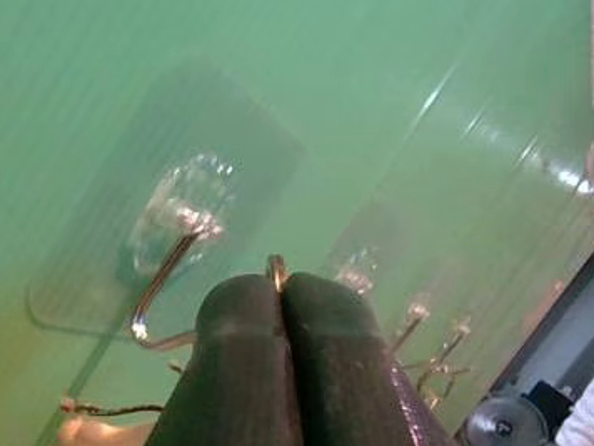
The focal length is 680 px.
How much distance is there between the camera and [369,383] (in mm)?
70

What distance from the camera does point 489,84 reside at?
0.275m

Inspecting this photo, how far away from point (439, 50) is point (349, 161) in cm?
4.8

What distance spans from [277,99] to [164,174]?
0.119 feet

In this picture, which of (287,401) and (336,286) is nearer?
(287,401)

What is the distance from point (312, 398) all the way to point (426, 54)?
17.0cm

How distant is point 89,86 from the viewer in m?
0.120

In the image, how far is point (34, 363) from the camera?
14.2 centimetres

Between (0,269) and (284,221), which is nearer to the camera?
(0,269)

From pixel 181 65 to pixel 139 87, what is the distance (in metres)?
0.011

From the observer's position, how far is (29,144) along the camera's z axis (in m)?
0.115

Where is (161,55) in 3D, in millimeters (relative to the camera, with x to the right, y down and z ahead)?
(-26, -32, 131)

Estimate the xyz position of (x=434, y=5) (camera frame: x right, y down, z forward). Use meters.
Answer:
(0.040, -0.063, 0.207)

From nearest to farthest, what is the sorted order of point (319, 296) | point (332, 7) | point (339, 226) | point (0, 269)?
1. point (319, 296)
2. point (0, 269)
3. point (332, 7)
4. point (339, 226)

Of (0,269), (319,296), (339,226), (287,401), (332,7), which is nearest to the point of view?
(287,401)

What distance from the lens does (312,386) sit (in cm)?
7.0

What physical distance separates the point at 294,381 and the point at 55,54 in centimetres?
7.2

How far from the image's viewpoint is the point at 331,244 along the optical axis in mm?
230

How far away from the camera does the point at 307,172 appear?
0.193 meters

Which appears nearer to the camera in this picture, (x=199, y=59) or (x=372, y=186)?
(x=199, y=59)

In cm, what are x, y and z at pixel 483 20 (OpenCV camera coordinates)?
(6.2, -6.8, 24.0)

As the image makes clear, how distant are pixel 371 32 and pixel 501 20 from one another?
87 mm

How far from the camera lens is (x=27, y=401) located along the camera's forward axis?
0.146m
